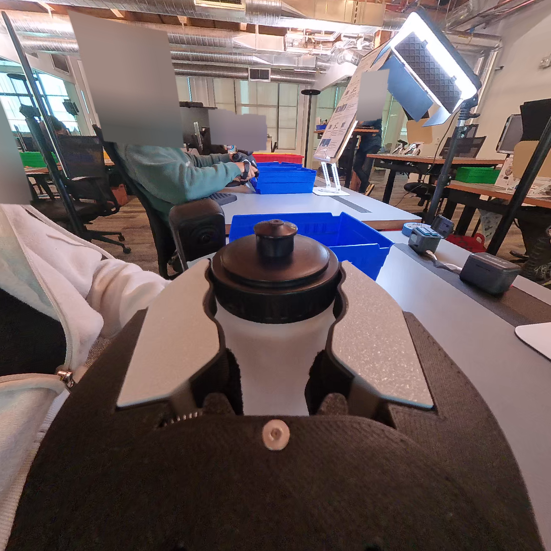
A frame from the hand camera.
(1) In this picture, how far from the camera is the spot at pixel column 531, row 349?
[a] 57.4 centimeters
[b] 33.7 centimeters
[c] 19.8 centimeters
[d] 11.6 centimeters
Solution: b
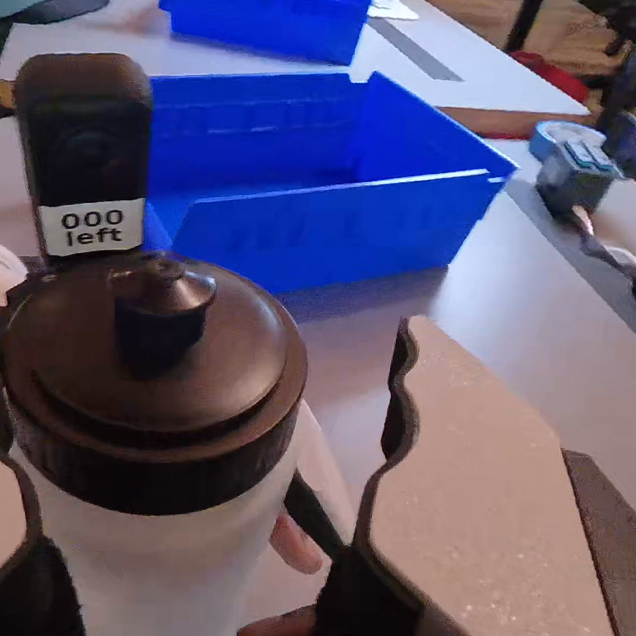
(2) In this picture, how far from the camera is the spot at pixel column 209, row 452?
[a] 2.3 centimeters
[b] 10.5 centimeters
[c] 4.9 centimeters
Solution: b
